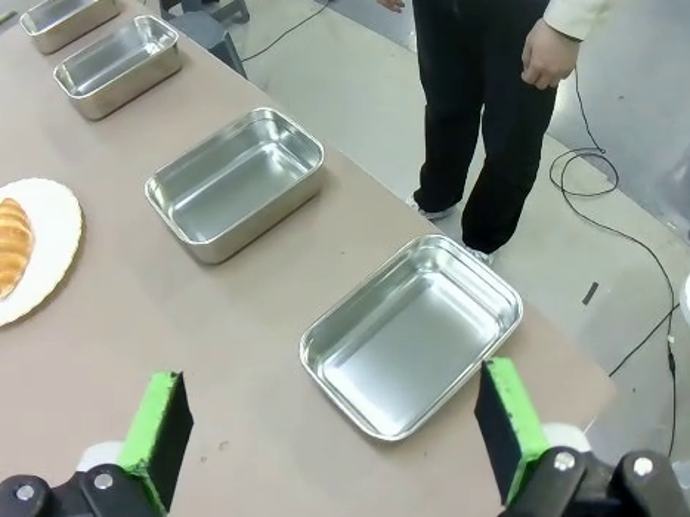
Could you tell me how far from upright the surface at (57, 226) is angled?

81 degrees.

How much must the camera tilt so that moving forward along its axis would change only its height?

31 degrees.

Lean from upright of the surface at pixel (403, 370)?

89 degrees.

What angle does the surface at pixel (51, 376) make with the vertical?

90 degrees.

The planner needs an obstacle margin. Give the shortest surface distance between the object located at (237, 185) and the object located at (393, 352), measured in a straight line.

5 inches.

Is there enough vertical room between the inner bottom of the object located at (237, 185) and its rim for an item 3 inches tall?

No.

